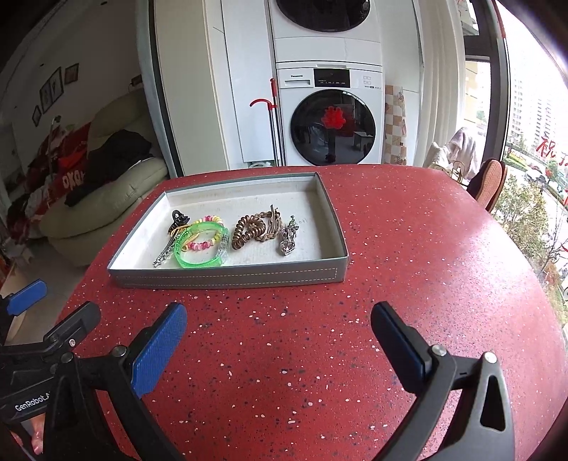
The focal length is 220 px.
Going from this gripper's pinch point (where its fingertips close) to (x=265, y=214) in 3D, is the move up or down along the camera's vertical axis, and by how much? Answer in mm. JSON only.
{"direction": "up", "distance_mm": 77}

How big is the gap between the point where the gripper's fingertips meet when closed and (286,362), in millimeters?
70

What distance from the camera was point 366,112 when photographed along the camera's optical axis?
0.988 meters

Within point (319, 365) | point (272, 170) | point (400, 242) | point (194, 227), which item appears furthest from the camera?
point (272, 170)

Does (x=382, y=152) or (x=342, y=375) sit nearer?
(x=342, y=375)

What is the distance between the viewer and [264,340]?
178mm

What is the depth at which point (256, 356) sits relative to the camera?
0.167 meters

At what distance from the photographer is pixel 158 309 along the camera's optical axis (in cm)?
21.0

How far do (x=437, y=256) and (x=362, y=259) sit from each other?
0.108m

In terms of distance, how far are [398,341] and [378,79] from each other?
1.305 m

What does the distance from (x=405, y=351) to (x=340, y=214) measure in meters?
0.263

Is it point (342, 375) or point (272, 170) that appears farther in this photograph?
point (272, 170)

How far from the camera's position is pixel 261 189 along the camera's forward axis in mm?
372

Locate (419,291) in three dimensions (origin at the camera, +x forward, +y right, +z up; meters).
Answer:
(0.194, 0.151, -0.053)

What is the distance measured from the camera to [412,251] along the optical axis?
23.9 centimetres

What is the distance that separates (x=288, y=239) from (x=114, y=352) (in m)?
0.221

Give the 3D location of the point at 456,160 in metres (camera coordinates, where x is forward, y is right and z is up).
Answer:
(0.548, 0.644, 0.293)

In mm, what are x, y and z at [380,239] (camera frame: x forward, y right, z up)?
(263, 133, 3)

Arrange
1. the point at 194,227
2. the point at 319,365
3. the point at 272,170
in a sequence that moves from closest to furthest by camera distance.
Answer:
the point at 319,365 < the point at 194,227 < the point at 272,170

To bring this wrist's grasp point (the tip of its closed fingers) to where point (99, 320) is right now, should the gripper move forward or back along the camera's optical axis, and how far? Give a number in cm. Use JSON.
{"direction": "back", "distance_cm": 2.1}

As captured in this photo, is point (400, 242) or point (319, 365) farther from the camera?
point (400, 242)

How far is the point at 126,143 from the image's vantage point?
963 mm

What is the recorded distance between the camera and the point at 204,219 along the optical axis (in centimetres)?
31.8

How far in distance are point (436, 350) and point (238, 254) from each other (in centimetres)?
23.1

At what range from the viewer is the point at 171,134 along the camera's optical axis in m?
0.902

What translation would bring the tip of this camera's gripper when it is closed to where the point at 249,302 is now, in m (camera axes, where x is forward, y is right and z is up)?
(0.082, -0.030, -0.024)

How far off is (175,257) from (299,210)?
0.628 ft
